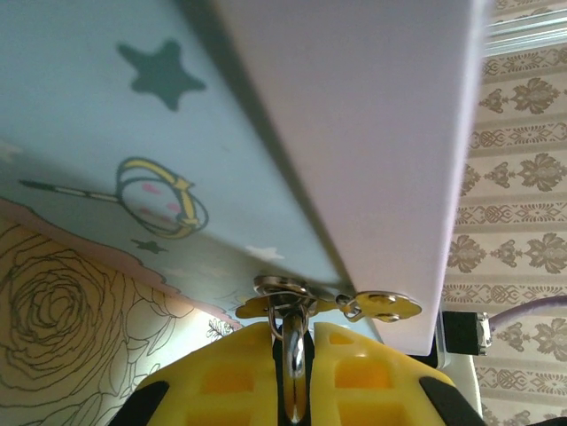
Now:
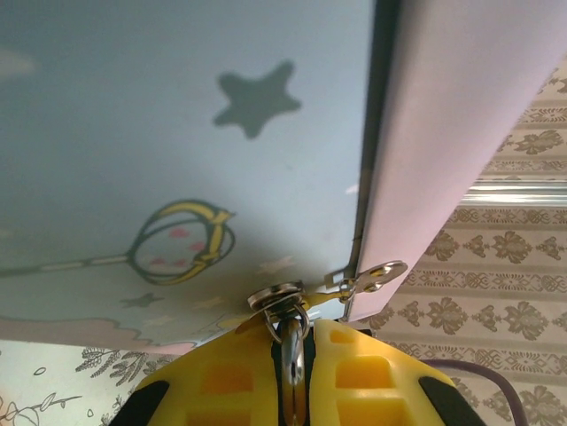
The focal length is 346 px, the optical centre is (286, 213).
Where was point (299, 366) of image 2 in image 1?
moved
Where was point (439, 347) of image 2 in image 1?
[533, 205]
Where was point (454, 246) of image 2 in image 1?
[552, 94]
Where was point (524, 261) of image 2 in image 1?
out of view
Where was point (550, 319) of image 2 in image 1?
out of view
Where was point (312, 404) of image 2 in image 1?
on the gripper
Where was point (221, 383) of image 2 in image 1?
on the gripper
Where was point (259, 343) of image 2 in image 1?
on the gripper
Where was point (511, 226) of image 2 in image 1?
out of view
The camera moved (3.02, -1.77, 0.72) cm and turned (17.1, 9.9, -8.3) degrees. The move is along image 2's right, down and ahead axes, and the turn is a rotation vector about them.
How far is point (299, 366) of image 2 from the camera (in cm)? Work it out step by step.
Same point in image 1: it moved, so can't triangulate
Depth by eye ≈ 6.6 cm
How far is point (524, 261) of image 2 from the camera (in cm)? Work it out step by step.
Same point in image 1: out of view, so can't triangulate
Depth by eye ≈ 67.0 cm
